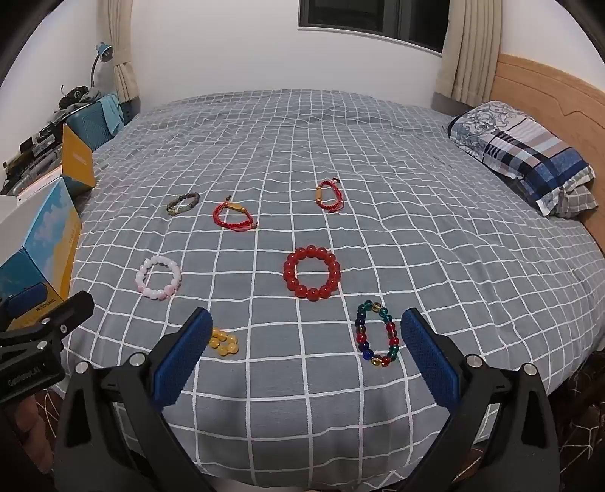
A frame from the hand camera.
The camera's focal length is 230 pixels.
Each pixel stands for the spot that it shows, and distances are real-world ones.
est. distance the spot at pixel x=416, y=281 to the spot at pixel x=207, y=267:
260 mm
camera range to the spot at pixel x=438, y=219:
361 mm
the spot at pixel x=365, y=76 range from camera:
949 mm
nearer the camera, the spot at pixel x=461, y=263 or the spot at pixel x=337, y=311:
the spot at pixel x=337, y=311
